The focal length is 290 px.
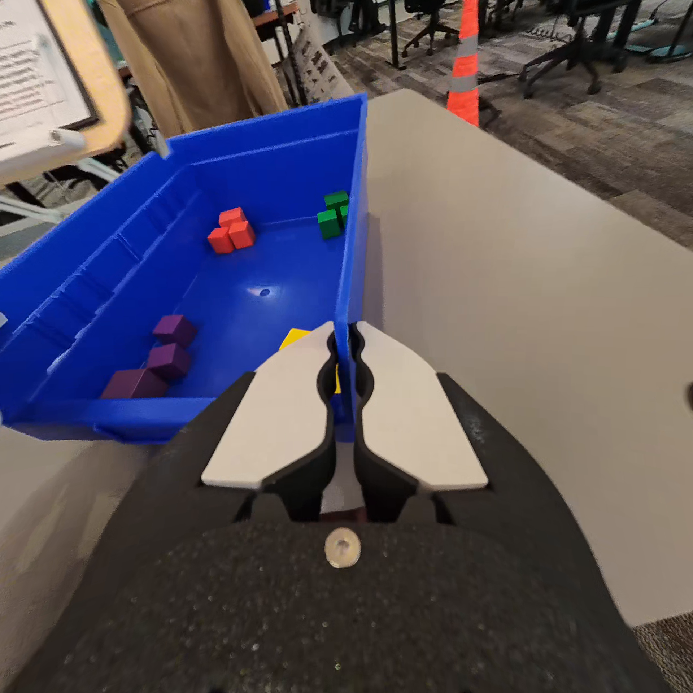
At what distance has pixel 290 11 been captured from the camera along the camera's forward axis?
151.2 centimetres

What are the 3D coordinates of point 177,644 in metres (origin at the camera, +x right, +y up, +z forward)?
(-0.023, -0.040, 0.039)

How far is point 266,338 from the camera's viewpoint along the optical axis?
0.241 meters

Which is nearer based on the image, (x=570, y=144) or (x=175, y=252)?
(x=175, y=252)

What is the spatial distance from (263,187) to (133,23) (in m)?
1.541

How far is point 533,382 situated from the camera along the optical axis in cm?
17.9

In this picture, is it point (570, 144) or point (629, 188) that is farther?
point (570, 144)

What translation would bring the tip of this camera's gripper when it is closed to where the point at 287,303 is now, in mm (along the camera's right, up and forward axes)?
(-53, 29, 117)

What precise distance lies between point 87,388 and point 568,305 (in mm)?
344

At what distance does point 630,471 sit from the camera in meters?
0.143

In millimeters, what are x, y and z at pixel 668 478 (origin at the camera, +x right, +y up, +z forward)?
(153, -63, 138)

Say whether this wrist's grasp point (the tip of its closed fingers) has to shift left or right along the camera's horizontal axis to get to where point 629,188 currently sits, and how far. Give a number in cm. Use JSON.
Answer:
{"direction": "right", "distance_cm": 130.0}

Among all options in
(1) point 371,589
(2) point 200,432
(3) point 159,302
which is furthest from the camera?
(3) point 159,302

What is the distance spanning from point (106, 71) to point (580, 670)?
512 mm

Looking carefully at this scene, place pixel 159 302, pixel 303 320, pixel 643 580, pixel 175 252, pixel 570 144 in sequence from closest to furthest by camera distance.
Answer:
pixel 643 580, pixel 303 320, pixel 159 302, pixel 175 252, pixel 570 144

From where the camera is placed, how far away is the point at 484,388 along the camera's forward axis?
18.4 centimetres

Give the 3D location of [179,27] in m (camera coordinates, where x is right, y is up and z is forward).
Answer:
(-0.679, 1.300, 1.186)

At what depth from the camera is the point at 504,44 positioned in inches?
116.23

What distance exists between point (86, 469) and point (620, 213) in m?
0.468

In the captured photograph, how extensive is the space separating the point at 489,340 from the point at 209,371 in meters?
0.213

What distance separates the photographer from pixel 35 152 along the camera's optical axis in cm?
30.8

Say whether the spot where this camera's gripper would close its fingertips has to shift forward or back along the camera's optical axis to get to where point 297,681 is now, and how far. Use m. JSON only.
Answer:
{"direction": "back", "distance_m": 0.107}

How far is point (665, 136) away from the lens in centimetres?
150.1

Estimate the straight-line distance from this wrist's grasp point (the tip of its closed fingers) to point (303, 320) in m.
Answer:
0.108

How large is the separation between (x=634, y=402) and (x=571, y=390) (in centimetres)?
2.9

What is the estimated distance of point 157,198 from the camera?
0.891 ft

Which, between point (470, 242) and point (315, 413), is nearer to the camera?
point (315, 413)
